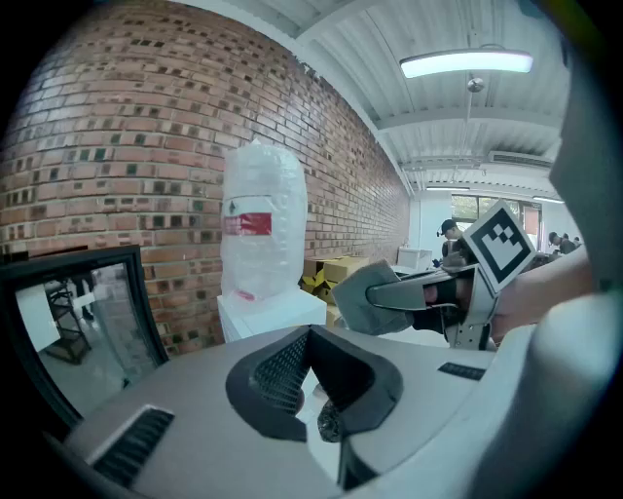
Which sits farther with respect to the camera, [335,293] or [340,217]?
[340,217]

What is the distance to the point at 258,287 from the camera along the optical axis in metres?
0.371

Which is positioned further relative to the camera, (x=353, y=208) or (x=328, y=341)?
(x=353, y=208)

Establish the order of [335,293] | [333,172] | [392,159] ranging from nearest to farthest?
[335,293] → [333,172] → [392,159]

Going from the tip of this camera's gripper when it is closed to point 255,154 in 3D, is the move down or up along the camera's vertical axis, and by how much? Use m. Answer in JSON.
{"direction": "up", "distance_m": 0.292}

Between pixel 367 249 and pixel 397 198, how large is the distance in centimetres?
197.5

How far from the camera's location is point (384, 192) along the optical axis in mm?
2078

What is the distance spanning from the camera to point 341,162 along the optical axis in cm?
114.4

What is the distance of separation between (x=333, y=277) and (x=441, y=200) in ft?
16.947

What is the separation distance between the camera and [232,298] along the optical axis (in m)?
0.366

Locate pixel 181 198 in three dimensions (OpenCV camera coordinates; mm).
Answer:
(-488, -183, 424)

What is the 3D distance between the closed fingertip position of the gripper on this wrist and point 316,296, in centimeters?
74.5

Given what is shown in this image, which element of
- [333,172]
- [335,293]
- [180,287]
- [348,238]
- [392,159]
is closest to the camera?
[335,293]

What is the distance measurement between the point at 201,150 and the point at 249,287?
574mm

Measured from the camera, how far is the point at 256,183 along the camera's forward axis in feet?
1.097

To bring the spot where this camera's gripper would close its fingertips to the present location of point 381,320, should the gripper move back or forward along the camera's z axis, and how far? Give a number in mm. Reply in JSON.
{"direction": "forward", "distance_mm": 54}

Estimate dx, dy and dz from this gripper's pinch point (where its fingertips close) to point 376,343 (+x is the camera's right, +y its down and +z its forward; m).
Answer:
(0.029, 0.003, -0.038)

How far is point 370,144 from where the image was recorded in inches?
63.58

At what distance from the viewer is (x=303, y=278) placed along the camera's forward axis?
87.3 cm

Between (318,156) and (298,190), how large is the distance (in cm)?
72.3

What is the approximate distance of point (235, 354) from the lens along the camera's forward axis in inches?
2.42

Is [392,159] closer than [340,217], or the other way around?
[340,217]

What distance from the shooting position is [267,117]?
61.7 cm

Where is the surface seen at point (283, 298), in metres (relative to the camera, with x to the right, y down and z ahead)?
(-0.088, 0.159, 0.433)

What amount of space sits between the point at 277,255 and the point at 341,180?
1035mm

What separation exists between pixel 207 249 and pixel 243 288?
30.9 cm

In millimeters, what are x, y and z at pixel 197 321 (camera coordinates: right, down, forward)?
(-495, 318, 495)
